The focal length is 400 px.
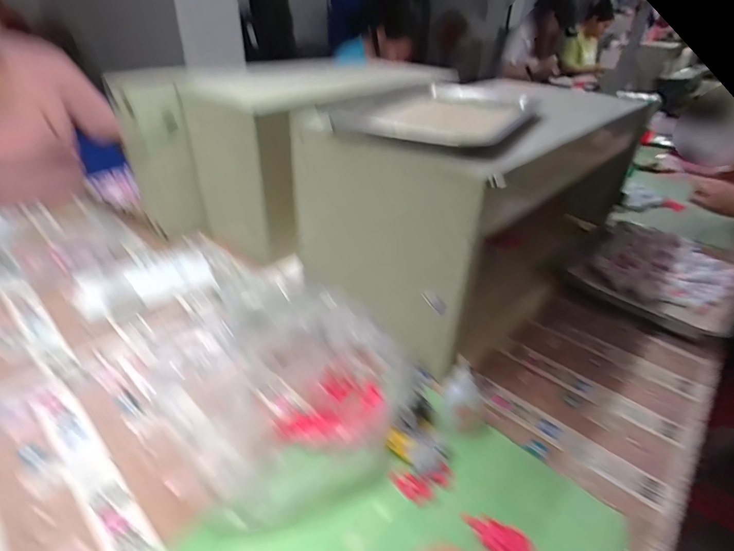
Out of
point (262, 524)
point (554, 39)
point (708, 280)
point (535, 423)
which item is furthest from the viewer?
point (554, 39)

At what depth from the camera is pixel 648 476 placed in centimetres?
41.1

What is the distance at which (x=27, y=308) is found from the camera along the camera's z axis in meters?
0.62

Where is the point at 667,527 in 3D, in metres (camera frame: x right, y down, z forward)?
(0.276, 0.231, 0.371)

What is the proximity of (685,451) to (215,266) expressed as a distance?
0.71m

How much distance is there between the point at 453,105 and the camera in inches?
25.16

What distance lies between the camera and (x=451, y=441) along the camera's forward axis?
43.8 cm

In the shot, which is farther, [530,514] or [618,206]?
[618,206]

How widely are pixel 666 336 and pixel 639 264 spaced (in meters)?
0.13

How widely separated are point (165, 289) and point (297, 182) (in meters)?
0.30

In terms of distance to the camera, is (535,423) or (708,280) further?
(708,280)

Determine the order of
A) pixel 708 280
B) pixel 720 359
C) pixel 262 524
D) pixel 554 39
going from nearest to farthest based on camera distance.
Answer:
pixel 262 524, pixel 720 359, pixel 708 280, pixel 554 39

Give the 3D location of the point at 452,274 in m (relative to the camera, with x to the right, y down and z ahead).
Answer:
(0.093, -0.001, 0.438)

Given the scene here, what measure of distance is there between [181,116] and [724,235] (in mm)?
967

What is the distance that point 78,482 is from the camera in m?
0.40

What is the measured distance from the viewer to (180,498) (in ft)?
1.28

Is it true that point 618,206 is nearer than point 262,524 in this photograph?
No

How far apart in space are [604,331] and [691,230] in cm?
36.4

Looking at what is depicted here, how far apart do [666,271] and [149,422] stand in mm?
747

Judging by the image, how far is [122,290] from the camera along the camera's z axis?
1.919ft

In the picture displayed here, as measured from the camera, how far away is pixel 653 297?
617mm

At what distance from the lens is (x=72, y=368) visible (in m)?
0.52

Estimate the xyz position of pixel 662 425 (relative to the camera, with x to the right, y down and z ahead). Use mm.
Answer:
(333, 169, 455)
